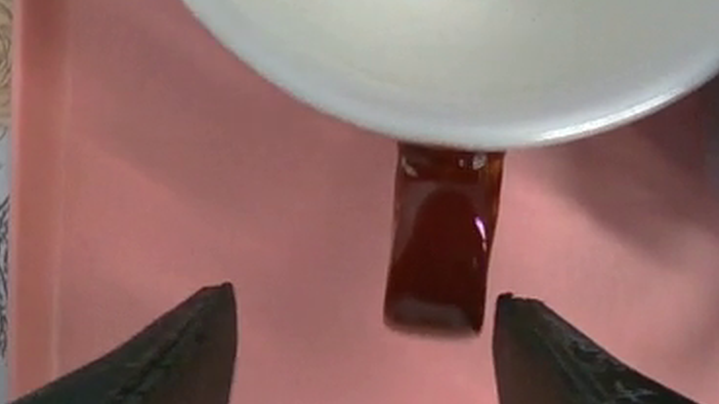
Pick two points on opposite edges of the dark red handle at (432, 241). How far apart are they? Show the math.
Physical size ~ 1.7 cm
Endpoints: (392, 237), (491, 247)
Size in the image = sqrt((491 - 392)**2 + (247 - 237)**2) = 100 px
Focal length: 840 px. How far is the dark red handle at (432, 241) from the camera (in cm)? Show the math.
Distance from the camera = focal length * physical size / size in the image = 840 * 1.7 / 100 = 14.3 cm
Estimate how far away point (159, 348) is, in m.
0.109
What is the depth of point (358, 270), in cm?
20.8
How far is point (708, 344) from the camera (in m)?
0.204
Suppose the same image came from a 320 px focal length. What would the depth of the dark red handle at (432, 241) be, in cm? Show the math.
Distance from the camera = focal length * physical size / size in the image = 320 * 1.7 / 100 = 5.4 cm
